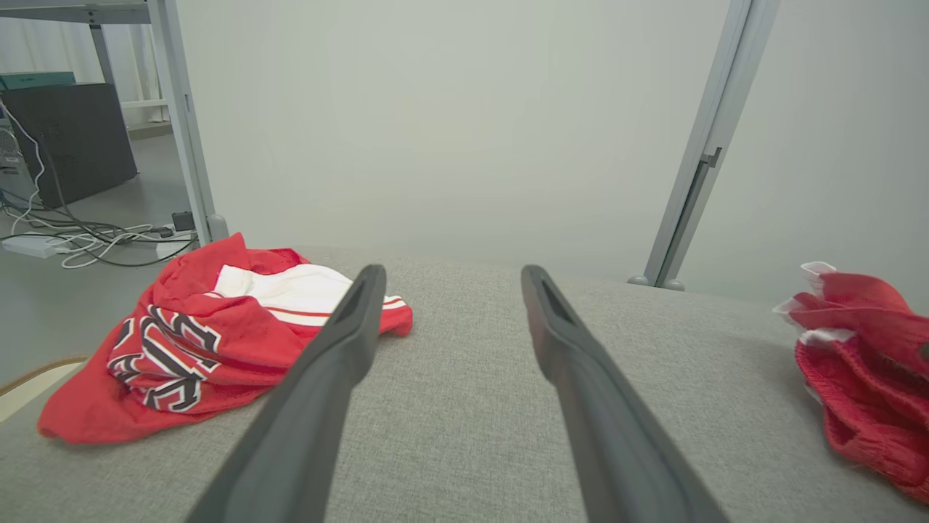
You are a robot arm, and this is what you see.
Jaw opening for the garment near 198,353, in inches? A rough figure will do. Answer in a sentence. The span of the garment near 198,353 from edge to edge is 4 in.
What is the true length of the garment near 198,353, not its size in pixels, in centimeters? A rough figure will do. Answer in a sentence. The true length of the garment near 198,353, not its pixel size, is 23 cm.
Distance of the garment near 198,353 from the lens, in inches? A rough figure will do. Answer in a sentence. From where the picture was taken, the garment near 198,353 is about 9 in away.
